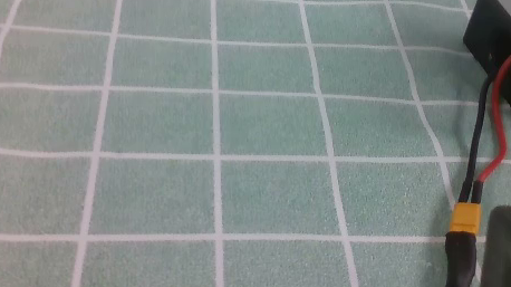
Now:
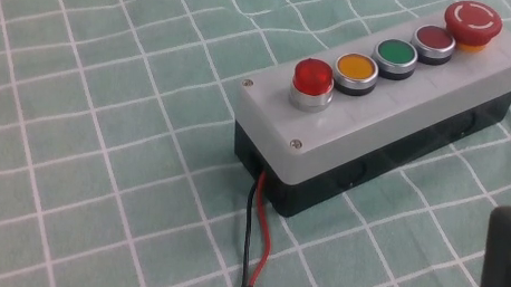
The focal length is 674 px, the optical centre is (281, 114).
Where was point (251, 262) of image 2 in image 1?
[479, 160]
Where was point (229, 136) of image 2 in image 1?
[458, 22]
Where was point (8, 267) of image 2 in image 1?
[165, 83]
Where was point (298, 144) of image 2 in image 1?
out of view
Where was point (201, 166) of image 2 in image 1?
[418, 44]
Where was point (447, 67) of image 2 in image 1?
out of view
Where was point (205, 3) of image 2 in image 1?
out of view
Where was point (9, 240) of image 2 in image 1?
[173, 57]
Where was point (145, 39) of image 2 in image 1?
out of view
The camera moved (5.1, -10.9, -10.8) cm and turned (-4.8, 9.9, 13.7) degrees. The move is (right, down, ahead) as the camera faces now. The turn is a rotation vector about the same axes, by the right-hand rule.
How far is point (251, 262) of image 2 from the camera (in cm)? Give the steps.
Same point in image 1: (479, 160)
Lens distortion: small
Without the rotation = (479, 160) rotated by (4.8, -9.9, -13.7) degrees = (357, 70)
Disparity in y = 70 - 262 = -192 px
Pixels from centre = 70 - 114 = -44 px
Depth = (focal length * move down - pixels from centre * move ahead) / disparity = (674 * (-10.9) - (-44) * (-10.8)) / (-192) = (-7346.6 - 475.2) / (-192) = -7821.8 / (-192) = 40.7 cm
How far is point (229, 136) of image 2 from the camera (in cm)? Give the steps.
Same point in image 1: (458, 22)
Lens distortion: small
Without the rotation = (458, 22) rotated by (4.8, -9.9, -13.7) degrees = (308, -58)
Disparity in y = -58 - 136 = -194 px
Pixels from centre = -58 - 114 = -172 px
Depth = (focal length * move down - pixels from centre * move ahead) / disparity = (674 * (-10.9) - (-172) * (-10.8)) / (-194) = (-7346.6 - 1857.6) / (-194) = -9204.2 / (-194) = 47.4 cm
